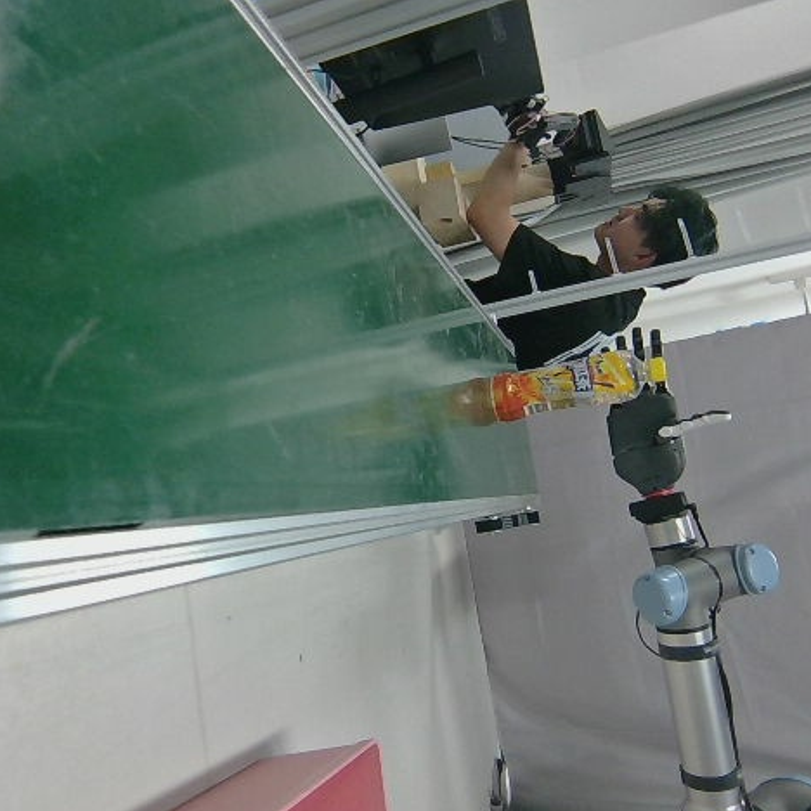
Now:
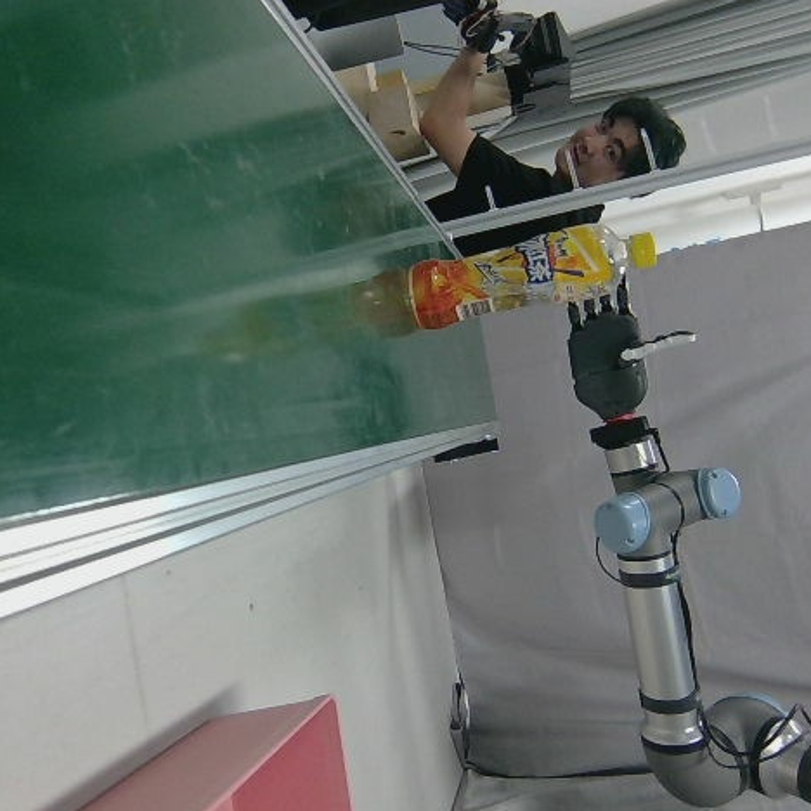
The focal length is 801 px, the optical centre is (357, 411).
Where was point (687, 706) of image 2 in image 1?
[728, 783]
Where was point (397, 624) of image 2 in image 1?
[438, 692]
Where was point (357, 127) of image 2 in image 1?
[407, 221]
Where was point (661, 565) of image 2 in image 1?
[699, 639]
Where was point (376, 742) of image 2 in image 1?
[416, 806]
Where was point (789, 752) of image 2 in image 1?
out of view
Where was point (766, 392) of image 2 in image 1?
[807, 472]
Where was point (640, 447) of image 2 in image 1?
[678, 523]
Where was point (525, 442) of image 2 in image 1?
[567, 517]
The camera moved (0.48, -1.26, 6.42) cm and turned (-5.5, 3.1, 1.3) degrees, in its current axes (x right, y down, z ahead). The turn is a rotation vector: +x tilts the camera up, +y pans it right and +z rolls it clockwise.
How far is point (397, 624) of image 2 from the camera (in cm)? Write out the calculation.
Match in image 1: (438, 692)
Lens distortion: small
With the camera's turn undone = (438, 692) rotated by (5.5, -3.1, -1.3) degrees = (398, 606)
Disparity in y = 606 - 624 = -18 px
Pixels from centre = 606 - 411 = 195 px
Depth = (focal length * move down - pixels from centre * move ahead) / disparity = (801 * (-1.26) - 195 * 6.42) / (-18) = (-1009.26 - 1251.9) / (-18) = -2261.16 / (-18) = 125.6 cm
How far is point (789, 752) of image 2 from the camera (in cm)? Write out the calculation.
Match in image 1: out of view, so can't triangulate
Estimated depth: about 109.5 cm
